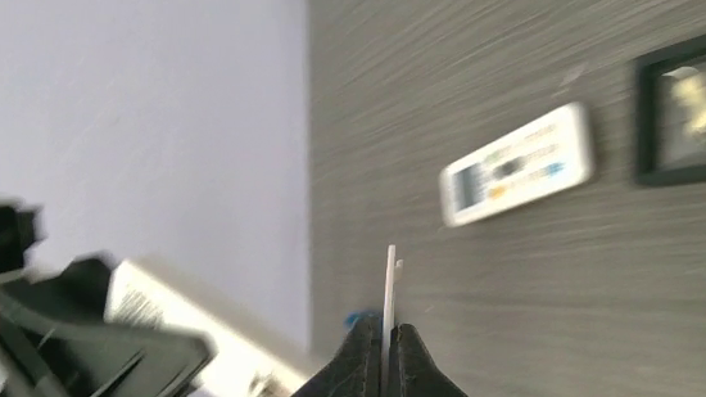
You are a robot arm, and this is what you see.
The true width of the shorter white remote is 4.9 cm.
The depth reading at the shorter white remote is 35.1 cm.
